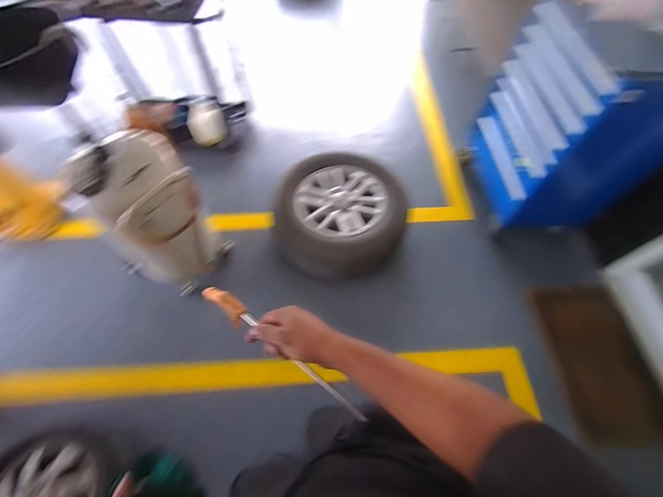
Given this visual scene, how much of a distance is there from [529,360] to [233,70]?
2776 millimetres

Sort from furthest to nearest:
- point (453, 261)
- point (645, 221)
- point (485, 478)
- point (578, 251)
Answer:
1. point (453, 261)
2. point (578, 251)
3. point (645, 221)
4. point (485, 478)

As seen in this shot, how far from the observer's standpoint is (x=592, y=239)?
1630 millimetres

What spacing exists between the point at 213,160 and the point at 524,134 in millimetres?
1900

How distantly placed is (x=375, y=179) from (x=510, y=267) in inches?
40.60

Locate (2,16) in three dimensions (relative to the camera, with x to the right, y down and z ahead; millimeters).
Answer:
(-912, -643, 843)

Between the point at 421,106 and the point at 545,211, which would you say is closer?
the point at 545,211

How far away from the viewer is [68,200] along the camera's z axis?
99.7cm

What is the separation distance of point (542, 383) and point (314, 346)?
1.96 meters

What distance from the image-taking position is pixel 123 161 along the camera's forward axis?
1.09 m

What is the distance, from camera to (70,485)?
1087 mm

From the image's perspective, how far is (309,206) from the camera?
64.26 inches

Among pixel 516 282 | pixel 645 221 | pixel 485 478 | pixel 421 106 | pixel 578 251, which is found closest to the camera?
pixel 485 478

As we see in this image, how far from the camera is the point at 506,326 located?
178.0cm

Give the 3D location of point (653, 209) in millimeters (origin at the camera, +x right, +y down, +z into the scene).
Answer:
(1514, -184, 1443)

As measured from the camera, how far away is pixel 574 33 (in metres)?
1.36

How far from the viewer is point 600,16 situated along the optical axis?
1.24 m

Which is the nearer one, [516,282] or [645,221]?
[645,221]

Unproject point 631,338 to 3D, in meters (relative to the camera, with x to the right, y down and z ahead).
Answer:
(1.499, 0.451, 1.519)

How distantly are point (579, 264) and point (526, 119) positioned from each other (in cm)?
84.9

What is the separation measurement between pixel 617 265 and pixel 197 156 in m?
2.56

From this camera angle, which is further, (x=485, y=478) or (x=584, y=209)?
(x=584, y=209)

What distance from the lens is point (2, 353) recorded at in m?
1.66
